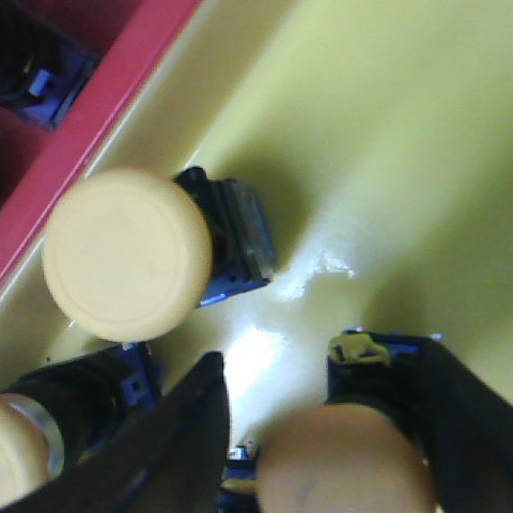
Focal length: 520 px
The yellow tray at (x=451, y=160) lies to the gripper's right.
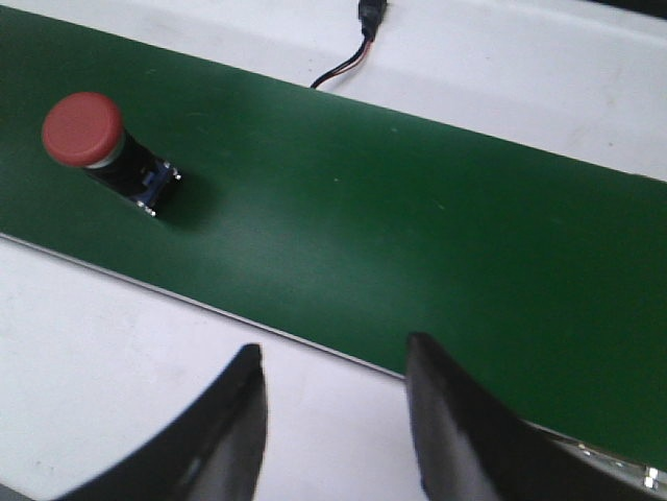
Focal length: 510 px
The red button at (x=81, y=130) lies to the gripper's left.
